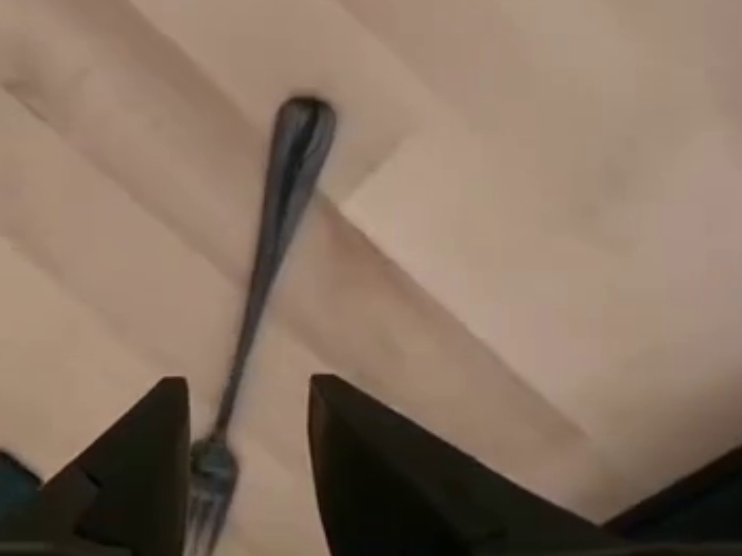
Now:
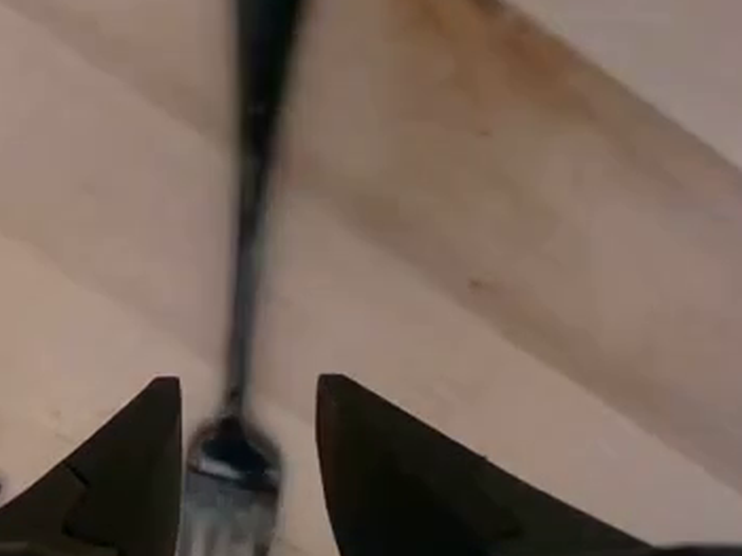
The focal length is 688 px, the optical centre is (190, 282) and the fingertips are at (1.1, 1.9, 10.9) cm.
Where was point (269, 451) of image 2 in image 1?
[235, 462]
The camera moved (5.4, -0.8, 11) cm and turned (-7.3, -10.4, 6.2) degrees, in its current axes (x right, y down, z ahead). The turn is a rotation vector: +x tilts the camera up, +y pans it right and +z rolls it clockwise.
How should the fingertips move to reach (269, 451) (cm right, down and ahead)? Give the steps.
In image 1: (235, 462)
Lens distortion: small
Without the rotation = (235, 462) rotated by (7.3, 10.4, -6.2) degrees = (375, 362)
Shift in x = 375 - 269 = 106 px
Pixels from centre = 375 - 190 = 185 px
Depth = (focal length · move right - pixels from centre · move ahead) / shift = (688 · 5.4 - 185 · 11) / 106 = (3715.2 - 2035) / 106 = 1680.2 / 106 = 15.9 cm
Right of the camera = (x - centre x) · depth / focal length = (269 - 190) · 15.9 / 688 = 1.8 cm
Down from the camera = (y - centre y) · depth / focal length = (451 - 282) · 15.9 / 688 = 3.9 cm
From the fingertips = (right, down, depth) - fingertips = (1.8, 3.9, 15.9) - (1.1, 1.9, 10.9) = (0.7, 2.0, 5.0) cm
If I closed now, would that point be between the fingertips? no
